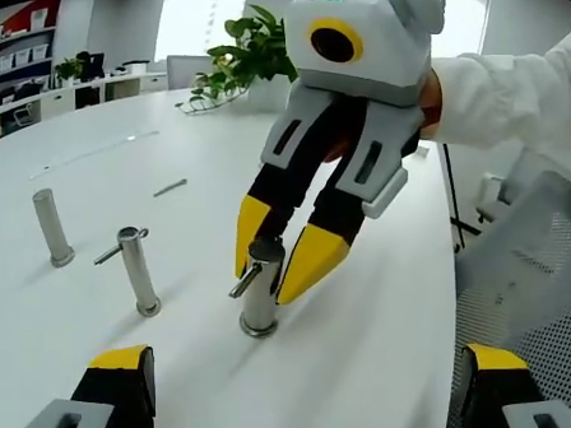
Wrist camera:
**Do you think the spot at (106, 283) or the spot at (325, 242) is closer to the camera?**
The spot at (325, 242).

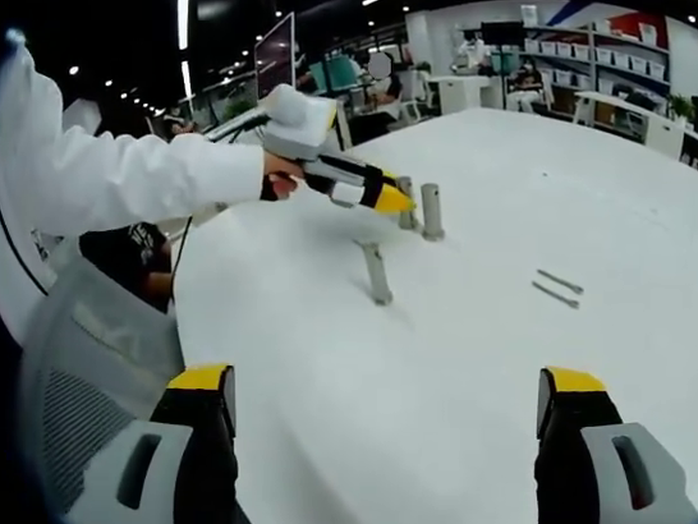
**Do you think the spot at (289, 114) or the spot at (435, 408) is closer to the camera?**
The spot at (435, 408).

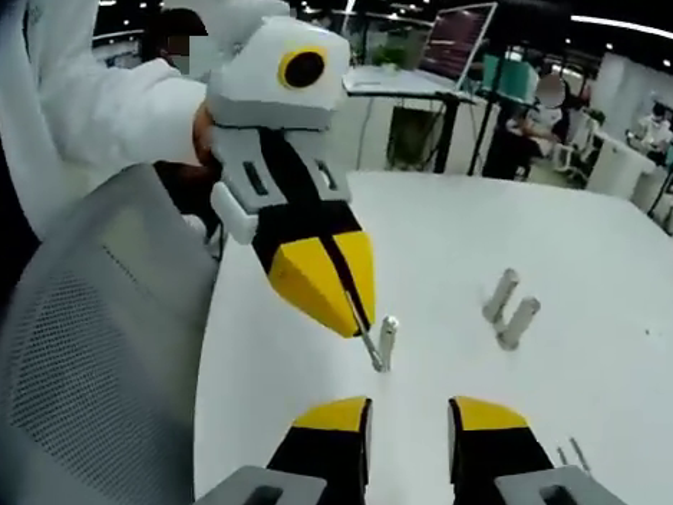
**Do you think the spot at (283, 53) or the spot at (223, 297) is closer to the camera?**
The spot at (283, 53).

